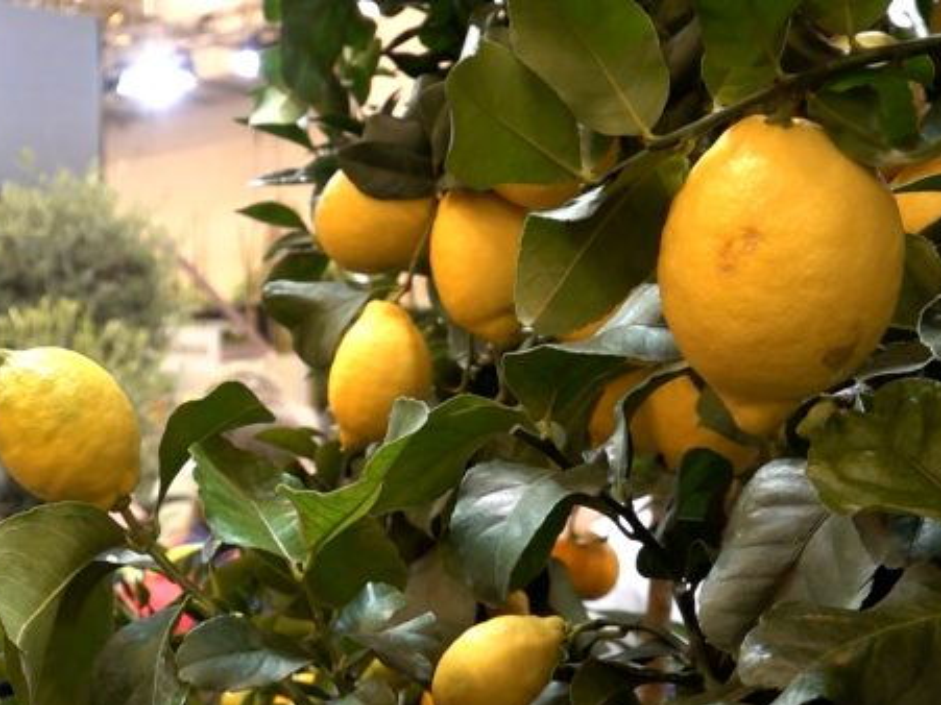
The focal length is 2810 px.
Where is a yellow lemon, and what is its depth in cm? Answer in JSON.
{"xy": [779, 265], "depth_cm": 97.7}
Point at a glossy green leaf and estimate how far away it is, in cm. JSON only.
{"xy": [889, 653], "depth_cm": 97.1}
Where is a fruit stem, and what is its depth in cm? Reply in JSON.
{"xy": [860, 63], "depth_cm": 95.4}
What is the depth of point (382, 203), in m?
1.336
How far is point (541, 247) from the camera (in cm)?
105.1
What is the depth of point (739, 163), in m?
0.981
